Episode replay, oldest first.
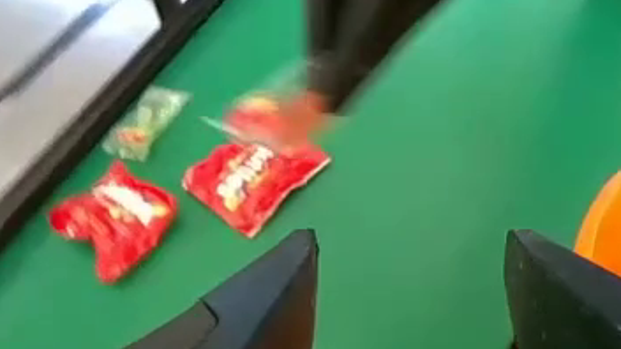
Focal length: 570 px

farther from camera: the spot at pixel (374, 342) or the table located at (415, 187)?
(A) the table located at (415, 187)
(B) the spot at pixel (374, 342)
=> (A) the table located at (415, 187)
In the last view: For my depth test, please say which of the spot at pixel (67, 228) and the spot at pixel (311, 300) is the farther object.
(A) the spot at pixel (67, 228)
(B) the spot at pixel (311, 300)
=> (A) the spot at pixel (67, 228)
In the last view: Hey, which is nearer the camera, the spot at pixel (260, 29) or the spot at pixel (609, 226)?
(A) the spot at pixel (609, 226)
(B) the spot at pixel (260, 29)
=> (A) the spot at pixel (609, 226)
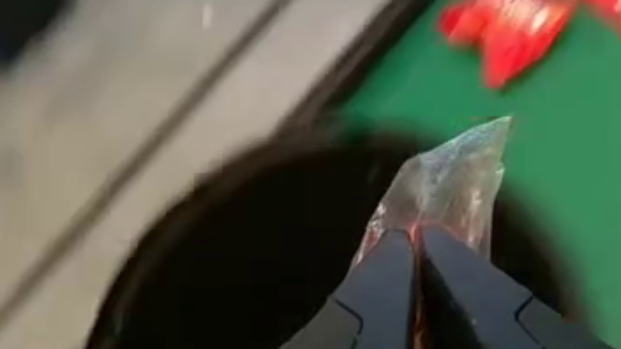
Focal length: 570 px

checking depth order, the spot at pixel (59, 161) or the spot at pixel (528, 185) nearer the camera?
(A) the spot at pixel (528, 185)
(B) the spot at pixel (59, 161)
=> (A) the spot at pixel (528, 185)
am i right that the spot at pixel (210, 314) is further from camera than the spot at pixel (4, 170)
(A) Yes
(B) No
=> (B) No
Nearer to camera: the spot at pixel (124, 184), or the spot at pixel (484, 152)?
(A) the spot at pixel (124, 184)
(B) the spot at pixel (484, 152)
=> (B) the spot at pixel (484, 152)
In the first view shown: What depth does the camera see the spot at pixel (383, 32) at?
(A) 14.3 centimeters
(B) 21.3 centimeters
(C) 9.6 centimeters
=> (B) 21.3 centimeters
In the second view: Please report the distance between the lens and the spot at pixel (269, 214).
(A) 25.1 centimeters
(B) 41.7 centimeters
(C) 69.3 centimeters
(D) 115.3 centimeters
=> (A) 25.1 centimeters
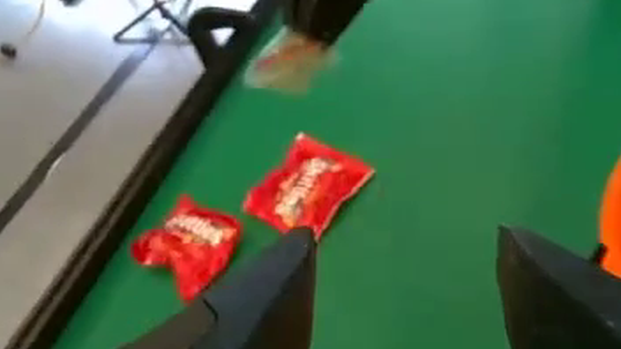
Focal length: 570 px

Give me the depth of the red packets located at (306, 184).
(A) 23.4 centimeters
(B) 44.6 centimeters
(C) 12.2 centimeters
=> (B) 44.6 centimeters
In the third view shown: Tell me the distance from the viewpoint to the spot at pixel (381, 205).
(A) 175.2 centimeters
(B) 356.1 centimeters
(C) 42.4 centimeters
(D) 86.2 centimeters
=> (C) 42.4 centimeters
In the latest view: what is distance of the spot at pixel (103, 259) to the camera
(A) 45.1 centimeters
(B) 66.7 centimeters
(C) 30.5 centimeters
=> (A) 45.1 centimeters
